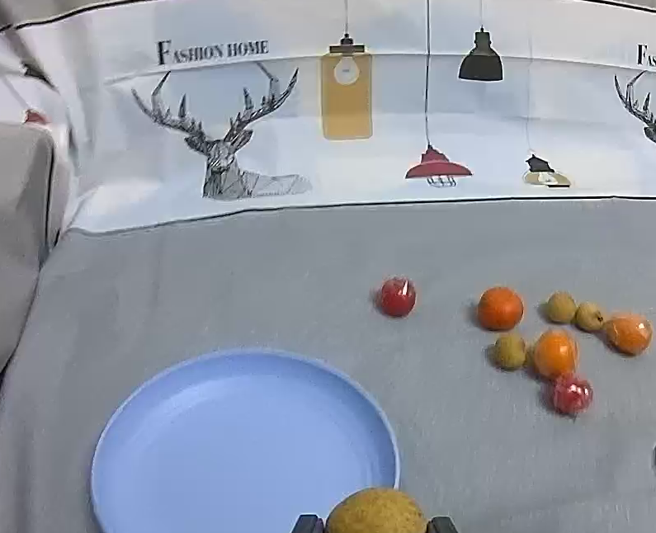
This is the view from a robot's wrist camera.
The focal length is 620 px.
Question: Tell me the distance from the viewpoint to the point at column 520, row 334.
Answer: It's roughly 50.7 centimetres from the lens.

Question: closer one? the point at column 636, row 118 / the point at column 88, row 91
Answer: The point at column 88, row 91 is closest.

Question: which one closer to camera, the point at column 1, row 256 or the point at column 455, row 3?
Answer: Looks like the point at column 1, row 256.

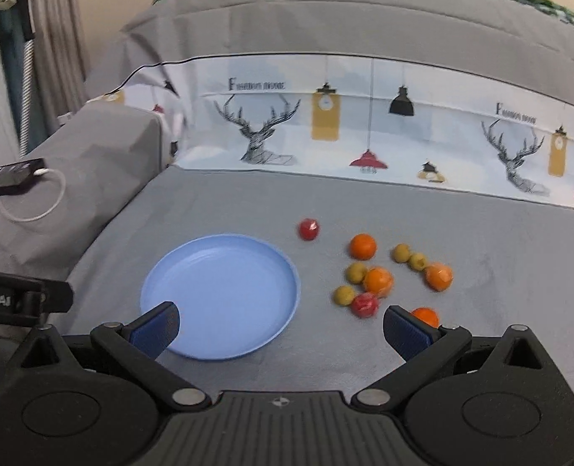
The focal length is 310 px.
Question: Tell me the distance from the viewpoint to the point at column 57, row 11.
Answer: It's roughly 57.0 centimetres from the lens.

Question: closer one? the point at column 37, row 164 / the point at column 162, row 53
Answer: The point at column 37, row 164 is closest.

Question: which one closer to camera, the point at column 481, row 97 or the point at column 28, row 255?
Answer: Looks like the point at column 28, row 255.

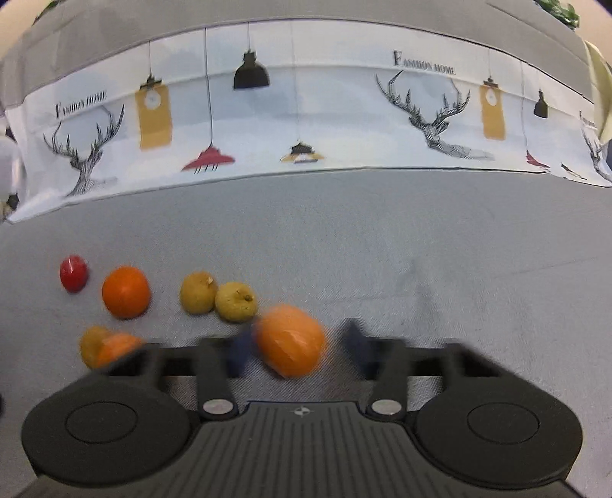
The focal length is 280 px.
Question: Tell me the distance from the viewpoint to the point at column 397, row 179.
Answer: It's roughly 32.3 centimetres from the lens.

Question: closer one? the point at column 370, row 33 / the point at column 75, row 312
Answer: The point at column 75, row 312 is closest.

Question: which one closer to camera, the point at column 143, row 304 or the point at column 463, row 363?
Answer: Looks like the point at column 463, row 363.

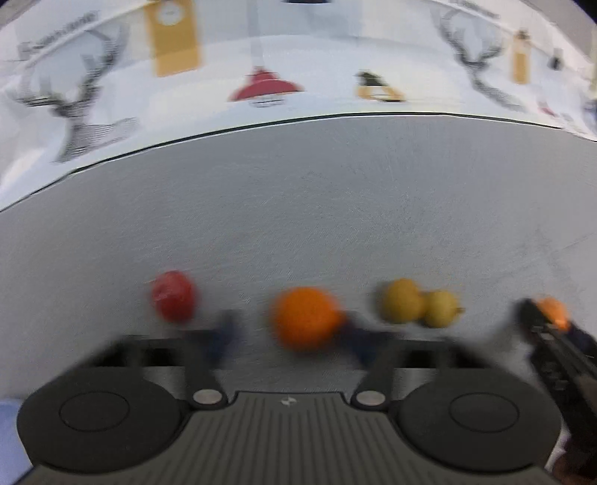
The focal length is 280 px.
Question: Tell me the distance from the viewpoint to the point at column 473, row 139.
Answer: It's roughly 26.2 centimetres from the lens.

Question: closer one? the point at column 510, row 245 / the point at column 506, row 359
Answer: The point at column 506, row 359 is closest.

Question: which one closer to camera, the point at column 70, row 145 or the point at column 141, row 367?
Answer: Looks like the point at column 141, row 367.

